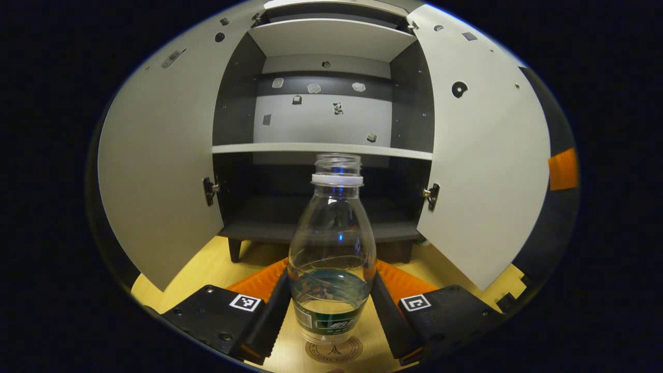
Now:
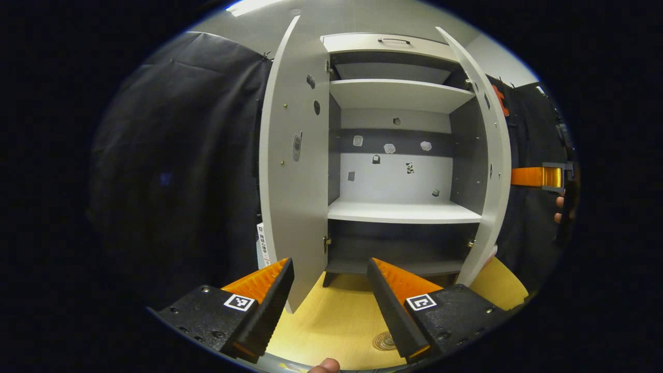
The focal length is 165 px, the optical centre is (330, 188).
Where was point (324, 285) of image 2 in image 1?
[234, 259]
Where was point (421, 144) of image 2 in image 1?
[353, 85]
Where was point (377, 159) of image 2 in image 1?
[298, 100]
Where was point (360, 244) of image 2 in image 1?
[276, 201]
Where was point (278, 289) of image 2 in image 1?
on the gripper
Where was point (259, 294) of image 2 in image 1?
on the gripper
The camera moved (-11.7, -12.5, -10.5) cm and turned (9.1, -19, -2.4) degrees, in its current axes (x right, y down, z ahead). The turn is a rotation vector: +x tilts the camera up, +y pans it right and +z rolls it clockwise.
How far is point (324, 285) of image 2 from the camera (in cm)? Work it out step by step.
Same point in image 1: (234, 259)
Lens distortion: too large to triangulate
Depth by eye ≈ 48.3 cm
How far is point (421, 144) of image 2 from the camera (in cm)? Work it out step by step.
Same point in image 1: (353, 85)
Lens distortion: too large to triangulate
Depth by eye ≈ 59.4 cm
